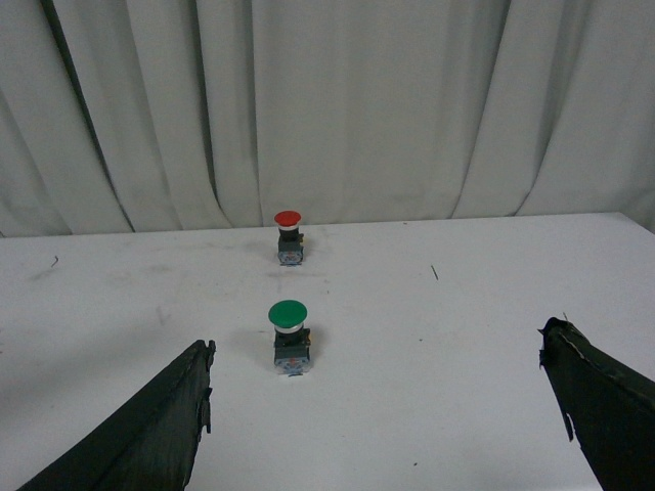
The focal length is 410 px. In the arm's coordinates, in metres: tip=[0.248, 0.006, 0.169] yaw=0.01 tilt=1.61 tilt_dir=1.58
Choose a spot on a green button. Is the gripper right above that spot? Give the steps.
Green button: at (288, 314)
Where the gripper would land: below the image
Gap right in the image ~ -0.057 m
Gap up in the image ~ 0.262 m
Image right, in the arm's axes = (cos(yaw), sin(yaw)) = (cos(0.01), sin(0.01)) = (1.000, 0.010)
Image up, in the arm's axes = (-sin(yaw), cos(yaw)) = (-0.010, 1.000)
Move = gap right * image right + gap up * image up = -0.057 * (1.000, 0.010) + 0.262 * (-0.010, 1.000) = (-0.060, 0.261) m
New position = tip + move = (0.248, 0.006) + (-0.060, 0.261) = (0.188, 0.267) m
Distance to move = sqrt((-0.060)**2 + 0.261**2) = 0.268 m
Lined up (within 0.02 m)? 0.268 >= 0.02, so no
